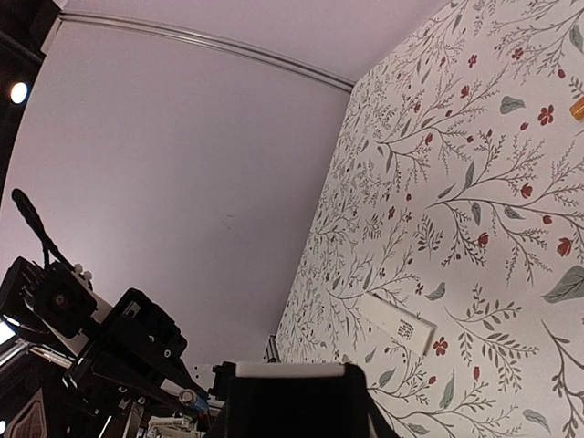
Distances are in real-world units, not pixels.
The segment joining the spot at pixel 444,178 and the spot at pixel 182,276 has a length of 27.5 in.
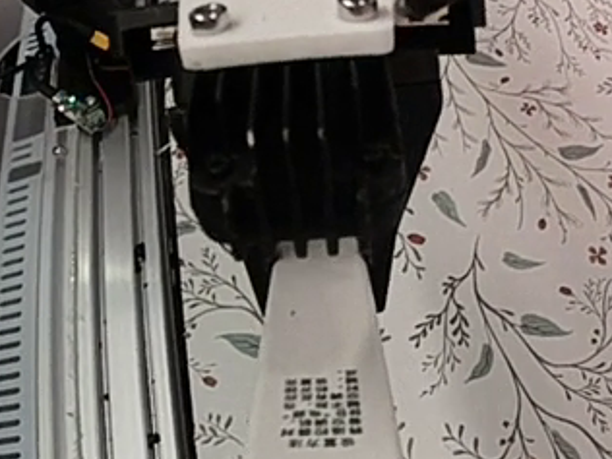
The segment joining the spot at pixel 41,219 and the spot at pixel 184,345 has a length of 6.0 in.
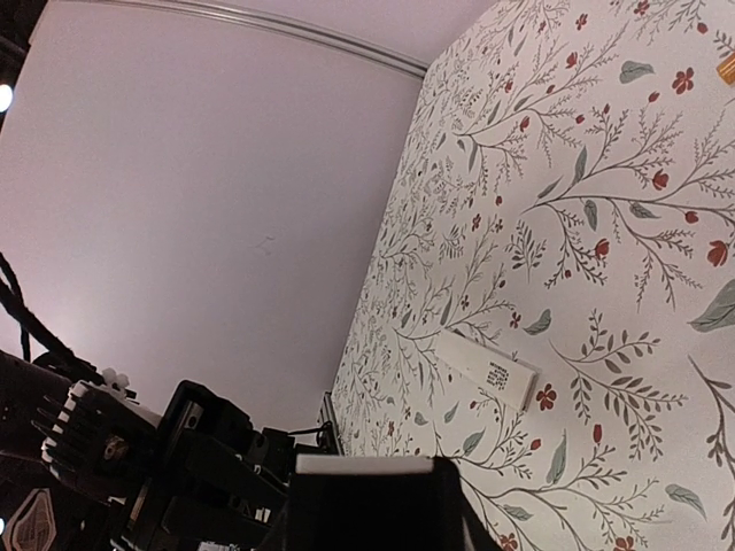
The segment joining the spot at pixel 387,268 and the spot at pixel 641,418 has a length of 19.9 in.
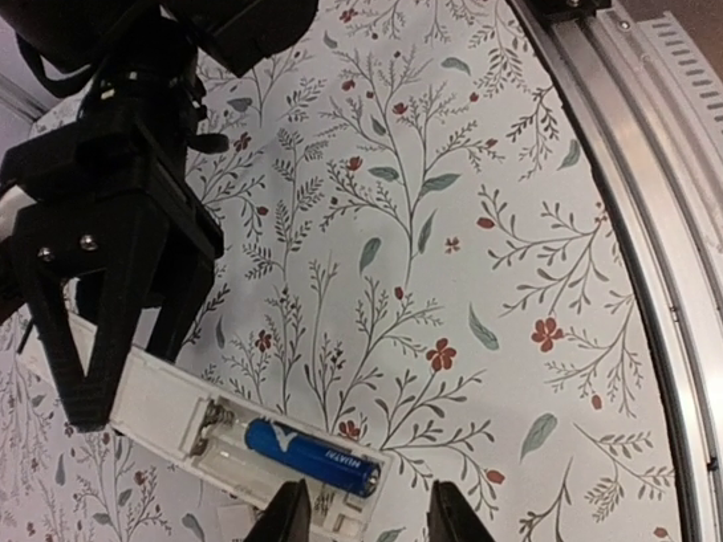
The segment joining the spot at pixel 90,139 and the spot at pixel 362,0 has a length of 14.0 in.
